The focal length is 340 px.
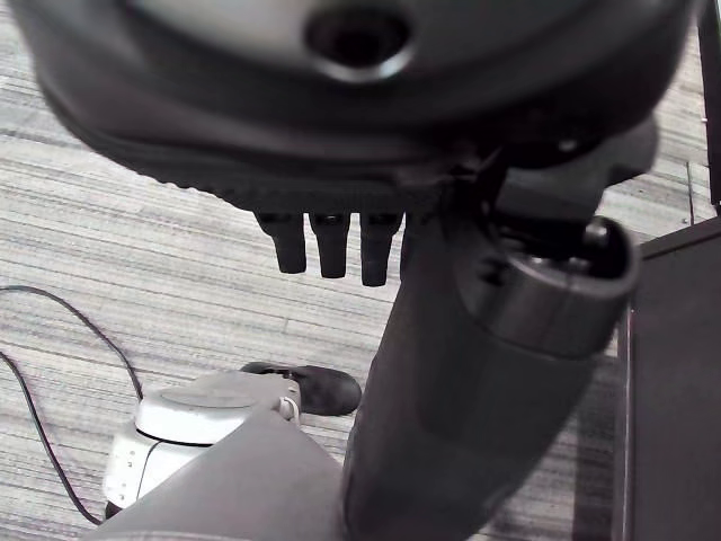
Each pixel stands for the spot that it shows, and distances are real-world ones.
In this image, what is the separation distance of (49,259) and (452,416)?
75.6 cm

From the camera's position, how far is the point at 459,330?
0.062m

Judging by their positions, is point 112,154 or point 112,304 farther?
point 112,304

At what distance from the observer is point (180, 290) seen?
596 mm

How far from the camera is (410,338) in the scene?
7.5cm

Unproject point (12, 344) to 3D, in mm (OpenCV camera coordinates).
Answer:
(-566, 102, 546)

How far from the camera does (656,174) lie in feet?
2.483

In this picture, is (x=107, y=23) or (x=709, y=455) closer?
(x=107, y=23)

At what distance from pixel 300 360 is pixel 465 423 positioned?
561 millimetres

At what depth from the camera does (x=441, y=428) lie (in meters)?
0.070

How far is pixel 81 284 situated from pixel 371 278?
0.629 m

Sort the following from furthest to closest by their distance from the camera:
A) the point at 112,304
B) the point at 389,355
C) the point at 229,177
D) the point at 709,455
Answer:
the point at 112,304
the point at 709,455
the point at 389,355
the point at 229,177

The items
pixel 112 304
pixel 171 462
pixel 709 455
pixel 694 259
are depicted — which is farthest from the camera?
pixel 112 304

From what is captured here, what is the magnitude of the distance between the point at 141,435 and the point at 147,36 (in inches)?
11.07

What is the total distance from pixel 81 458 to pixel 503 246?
0.717 metres

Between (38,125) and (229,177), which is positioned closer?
(229,177)

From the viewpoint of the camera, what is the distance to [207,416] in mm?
246

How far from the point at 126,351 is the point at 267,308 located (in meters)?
0.235

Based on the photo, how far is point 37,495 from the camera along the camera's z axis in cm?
51.1

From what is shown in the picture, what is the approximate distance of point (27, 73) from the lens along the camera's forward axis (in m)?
0.643

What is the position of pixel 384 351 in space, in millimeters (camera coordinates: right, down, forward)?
(6, 18, 90)

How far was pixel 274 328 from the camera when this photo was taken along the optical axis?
0.605 m

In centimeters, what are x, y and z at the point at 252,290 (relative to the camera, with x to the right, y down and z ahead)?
(-19.7, 1.5, 61.4)
